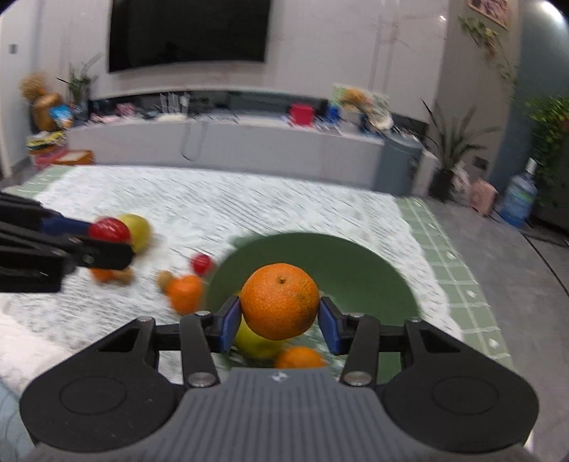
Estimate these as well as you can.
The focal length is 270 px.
If the robot grabbed the yellow fruit @ (139, 226) when it meant to grab the orange @ (279, 297), did it err to the right or left?
left

If a caption for this image read 'the red fruit @ (111, 230) is on the left, the orange @ (279, 297) is on the right', would the caption contain an error?
no

Is the claim 'the red fruit @ (111, 230) is not on the right side of the photo' correct?
yes

If the photo were a map with north at the top, would the orange @ (279, 297) be north of the yellow fruit @ (139, 226)?
no

Which is nearer to bumping into the bottom border of the picture: the orange @ (279, 297) or the yellow fruit @ (139, 226)?
the orange

